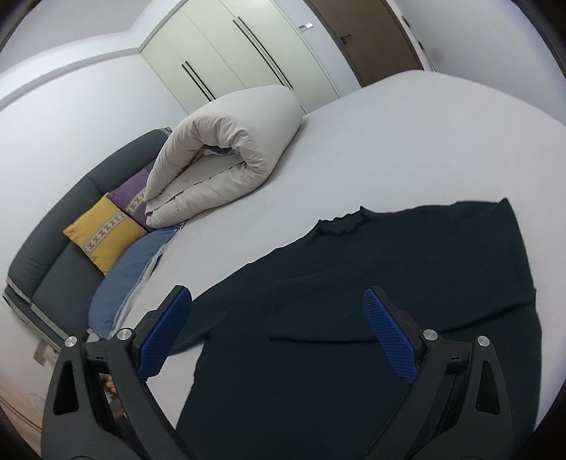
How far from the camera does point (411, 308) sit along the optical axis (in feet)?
0.815

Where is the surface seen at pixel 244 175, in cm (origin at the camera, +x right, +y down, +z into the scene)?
(-13.5, -24.7, 85.8)

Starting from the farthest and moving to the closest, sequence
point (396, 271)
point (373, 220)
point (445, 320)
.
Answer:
point (373, 220) → point (396, 271) → point (445, 320)

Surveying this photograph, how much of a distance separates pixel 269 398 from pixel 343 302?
0.189 meters

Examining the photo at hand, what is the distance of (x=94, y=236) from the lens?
1.066m

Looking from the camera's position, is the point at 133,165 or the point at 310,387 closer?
the point at 310,387

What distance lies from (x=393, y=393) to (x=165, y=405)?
1.551 ft

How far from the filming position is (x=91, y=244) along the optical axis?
1048 millimetres

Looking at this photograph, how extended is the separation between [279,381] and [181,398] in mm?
256

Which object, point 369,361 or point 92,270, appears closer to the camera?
point 369,361

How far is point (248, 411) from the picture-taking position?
0.268 metres

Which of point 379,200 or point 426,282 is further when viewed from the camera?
point 379,200

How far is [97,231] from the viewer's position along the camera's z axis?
1081 mm

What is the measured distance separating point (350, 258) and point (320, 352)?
0.566 ft

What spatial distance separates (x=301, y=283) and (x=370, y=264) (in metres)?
0.131

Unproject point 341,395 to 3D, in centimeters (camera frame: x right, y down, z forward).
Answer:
(8.0, 20.1, 22.1)

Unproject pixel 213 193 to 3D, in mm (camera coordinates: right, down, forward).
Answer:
(-288, -197, 951)

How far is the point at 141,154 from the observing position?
149.8 cm

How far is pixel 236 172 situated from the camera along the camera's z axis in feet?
2.891

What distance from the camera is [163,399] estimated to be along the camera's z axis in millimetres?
368

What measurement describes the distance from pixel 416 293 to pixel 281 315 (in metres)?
0.230

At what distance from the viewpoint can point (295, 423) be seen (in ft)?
0.720

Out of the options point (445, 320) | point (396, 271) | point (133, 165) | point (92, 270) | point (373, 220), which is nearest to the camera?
point (445, 320)
